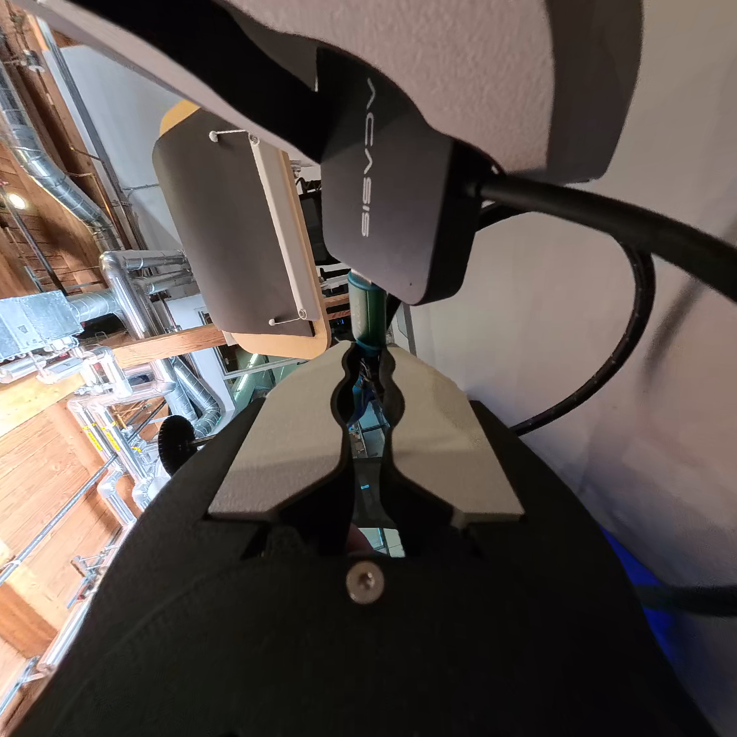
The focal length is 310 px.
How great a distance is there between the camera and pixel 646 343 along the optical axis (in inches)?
6.01

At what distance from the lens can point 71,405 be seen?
8.546 ft

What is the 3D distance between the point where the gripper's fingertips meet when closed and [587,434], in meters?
0.17

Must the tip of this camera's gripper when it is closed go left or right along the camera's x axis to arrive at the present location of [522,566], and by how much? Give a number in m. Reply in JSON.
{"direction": "right", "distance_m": 0.027}

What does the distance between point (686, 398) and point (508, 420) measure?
0.17 meters

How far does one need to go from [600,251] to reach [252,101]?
17.5 cm

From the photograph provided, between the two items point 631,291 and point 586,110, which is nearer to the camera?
point 586,110

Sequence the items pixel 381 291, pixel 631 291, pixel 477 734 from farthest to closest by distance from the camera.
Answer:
pixel 631 291 > pixel 381 291 > pixel 477 734

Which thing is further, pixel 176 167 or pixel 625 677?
pixel 176 167

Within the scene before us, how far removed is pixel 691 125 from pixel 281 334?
43.9cm

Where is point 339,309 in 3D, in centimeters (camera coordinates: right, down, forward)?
(-19.5, -40.5, 210.9)

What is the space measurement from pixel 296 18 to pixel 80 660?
0.09 metres

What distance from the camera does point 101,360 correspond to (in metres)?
2.41

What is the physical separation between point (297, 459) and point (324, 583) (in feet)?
0.10

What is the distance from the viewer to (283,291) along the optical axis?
0.42m

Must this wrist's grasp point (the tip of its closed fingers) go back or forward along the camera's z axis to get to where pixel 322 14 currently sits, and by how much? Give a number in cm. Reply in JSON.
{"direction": "back", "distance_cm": 10.4}

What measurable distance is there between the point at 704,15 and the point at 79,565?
13.365 feet

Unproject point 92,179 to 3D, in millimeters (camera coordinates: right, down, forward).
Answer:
(-2863, -1956, 3205)

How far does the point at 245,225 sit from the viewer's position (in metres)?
0.41

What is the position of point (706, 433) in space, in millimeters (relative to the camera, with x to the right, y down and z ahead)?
(149, 29, 136)

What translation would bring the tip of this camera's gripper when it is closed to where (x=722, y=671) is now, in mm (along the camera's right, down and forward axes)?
(179, 163, 13)

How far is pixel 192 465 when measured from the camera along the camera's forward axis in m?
0.07

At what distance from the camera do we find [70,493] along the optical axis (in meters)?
2.83

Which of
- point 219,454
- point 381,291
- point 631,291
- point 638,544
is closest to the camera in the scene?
point 219,454

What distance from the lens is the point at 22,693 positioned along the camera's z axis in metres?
2.12

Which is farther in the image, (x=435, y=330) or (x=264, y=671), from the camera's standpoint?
(x=435, y=330)

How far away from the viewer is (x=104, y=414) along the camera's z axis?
2.60 m
